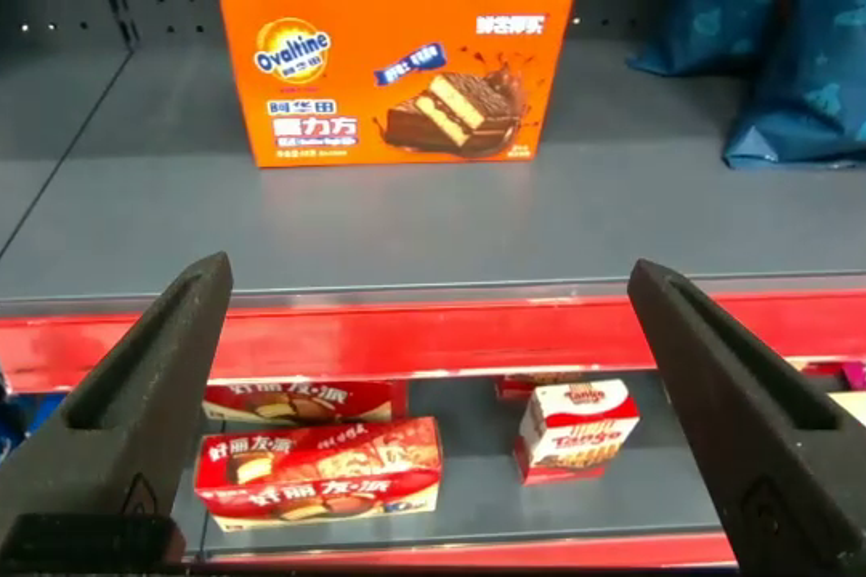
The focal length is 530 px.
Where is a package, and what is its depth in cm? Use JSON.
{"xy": [358, 470], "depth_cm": 51.8}
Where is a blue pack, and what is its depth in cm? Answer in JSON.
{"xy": [828, 111], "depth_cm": 30.8}
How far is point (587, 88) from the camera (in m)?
0.404
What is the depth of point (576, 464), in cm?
59.8
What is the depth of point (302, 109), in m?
0.307
